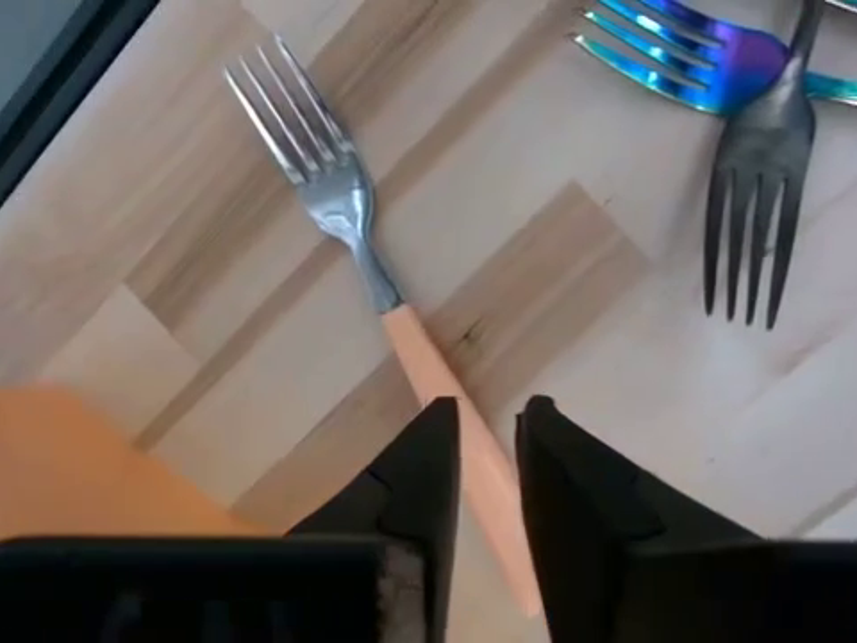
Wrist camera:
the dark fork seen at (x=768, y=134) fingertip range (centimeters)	13
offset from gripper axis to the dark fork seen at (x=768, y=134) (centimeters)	right: 9, up: 5
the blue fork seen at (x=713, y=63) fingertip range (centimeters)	13
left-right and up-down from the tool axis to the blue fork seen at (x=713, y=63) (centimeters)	right: 7, up: 7
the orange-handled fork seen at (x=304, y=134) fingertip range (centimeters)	13
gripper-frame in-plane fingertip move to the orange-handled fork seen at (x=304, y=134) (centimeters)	left: 5, up: 5
